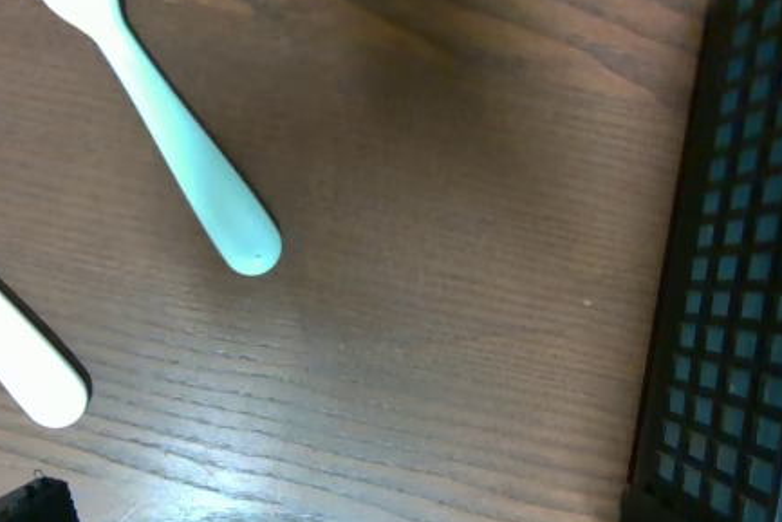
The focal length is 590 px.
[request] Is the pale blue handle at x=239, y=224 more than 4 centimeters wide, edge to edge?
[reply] no
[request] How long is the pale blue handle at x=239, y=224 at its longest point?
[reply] 10.2 centimeters
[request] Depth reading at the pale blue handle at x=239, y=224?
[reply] 21.6 centimeters
